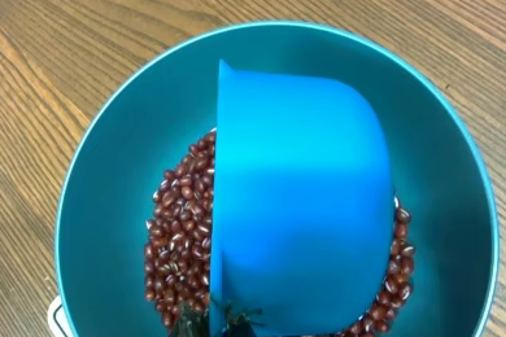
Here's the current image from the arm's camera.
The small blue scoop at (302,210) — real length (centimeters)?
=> 7.0
